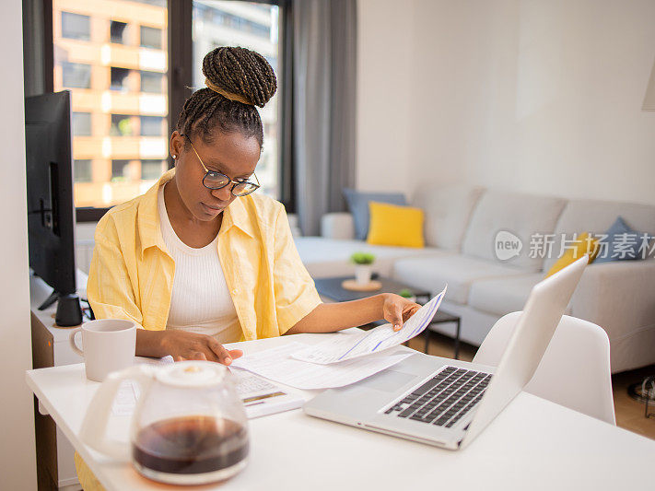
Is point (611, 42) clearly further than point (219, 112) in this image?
Yes

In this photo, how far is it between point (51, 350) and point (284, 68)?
3.55 meters

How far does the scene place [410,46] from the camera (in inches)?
210

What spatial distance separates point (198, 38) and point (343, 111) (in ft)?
3.95

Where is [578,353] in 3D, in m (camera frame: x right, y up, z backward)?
(0.52, -0.22, -1.34)

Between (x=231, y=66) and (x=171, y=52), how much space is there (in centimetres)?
334

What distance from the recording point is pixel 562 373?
1355mm

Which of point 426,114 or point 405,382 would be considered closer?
point 405,382

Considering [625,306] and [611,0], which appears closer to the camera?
[625,306]

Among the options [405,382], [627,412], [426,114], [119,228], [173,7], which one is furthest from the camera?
[426,114]

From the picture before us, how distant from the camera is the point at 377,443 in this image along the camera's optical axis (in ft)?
2.84

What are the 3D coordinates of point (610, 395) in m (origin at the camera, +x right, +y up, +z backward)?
(0.55, -0.29, -1.26)

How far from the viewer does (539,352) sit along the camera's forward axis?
1015 mm

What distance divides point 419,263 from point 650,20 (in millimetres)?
1849

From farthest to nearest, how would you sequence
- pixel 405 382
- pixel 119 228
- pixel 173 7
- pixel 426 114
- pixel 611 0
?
pixel 426 114, pixel 173 7, pixel 611 0, pixel 119 228, pixel 405 382

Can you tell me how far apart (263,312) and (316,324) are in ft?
0.46

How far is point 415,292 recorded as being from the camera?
11.2 feet

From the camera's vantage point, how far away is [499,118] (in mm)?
4498

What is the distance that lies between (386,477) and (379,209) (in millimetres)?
4010

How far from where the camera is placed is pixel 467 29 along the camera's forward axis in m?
4.76

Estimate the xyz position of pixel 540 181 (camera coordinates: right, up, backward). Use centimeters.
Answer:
(139, 41, -422)

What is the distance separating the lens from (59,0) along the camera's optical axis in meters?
4.02

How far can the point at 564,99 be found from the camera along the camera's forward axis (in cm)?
398
